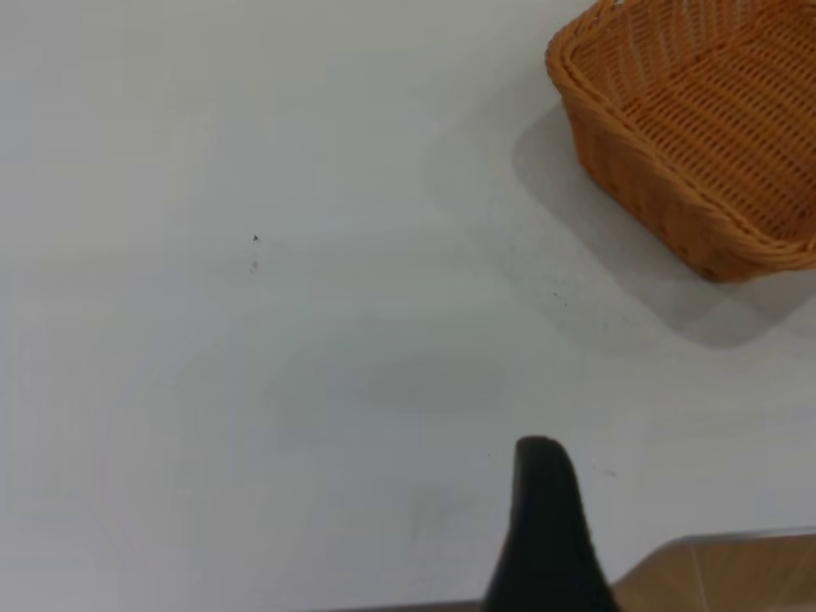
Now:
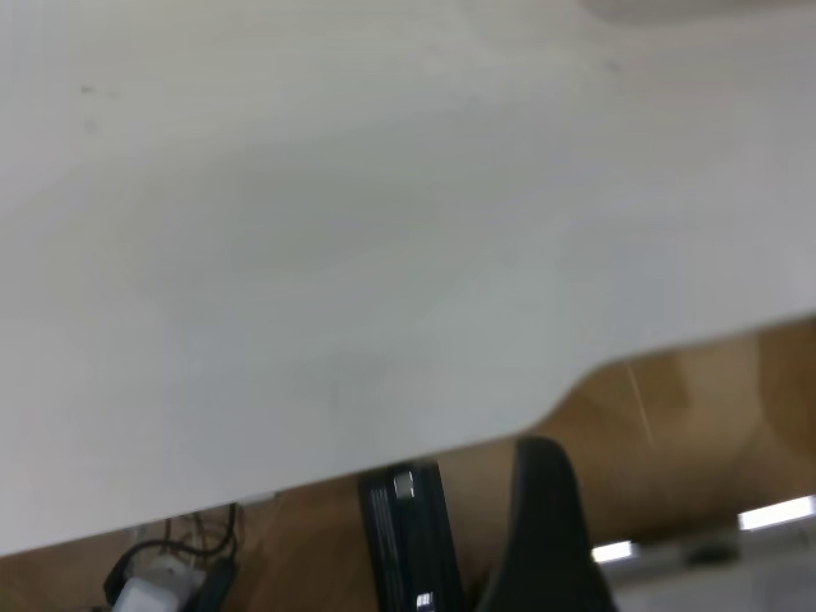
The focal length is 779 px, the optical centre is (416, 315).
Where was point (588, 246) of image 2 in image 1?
[670, 425]
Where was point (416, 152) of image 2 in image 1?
[517, 321]
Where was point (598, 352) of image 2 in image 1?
[674, 528]
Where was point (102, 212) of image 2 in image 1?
[242, 336]
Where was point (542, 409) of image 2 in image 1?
[614, 576]
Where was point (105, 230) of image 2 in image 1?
[240, 350]
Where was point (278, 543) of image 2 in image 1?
out of view
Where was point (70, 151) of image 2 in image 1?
[227, 284]
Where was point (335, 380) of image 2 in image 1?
[417, 513]
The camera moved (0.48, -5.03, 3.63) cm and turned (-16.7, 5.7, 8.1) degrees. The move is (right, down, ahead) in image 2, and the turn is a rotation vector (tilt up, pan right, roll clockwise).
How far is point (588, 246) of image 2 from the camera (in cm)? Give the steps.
Match in image 1: (670, 425)
Lens distortion: small
With the camera's turn undone = (670, 425) rotated by (16.7, -5.7, -8.1) degrees = (585, 166)
Shift in y = 166 - 246 = -80 px
Pixels from centre = 166 - 315 = -149 px
Depth = (focal length × move down - pixels from centre × move ahead) / shift = (779 × (-5.03) - (-149) × 3.63) / (-80) = (-3918.37 - (-540.87)) / (-80) = -3377.5 / (-80) = 42.2 cm
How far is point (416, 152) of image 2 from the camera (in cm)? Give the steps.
Match in image 1: (517, 321)
Lens distortion: small
With the camera's turn undone = (517, 321) rotated by (16.7, -5.7, -8.1) degrees = (425, 80)
Shift in y = 80 - 152 = -72 px
Pixels from centre = 80 - 315 = -235 px
Depth = (focal length × move down - pixels from centre × move ahead) / shift = (779 × (-5.03) - (-235) × 3.63) / (-72) = (-3918.37 - (-853.05)) / (-72) = -3065.32 / (-72) = 42.6 cm
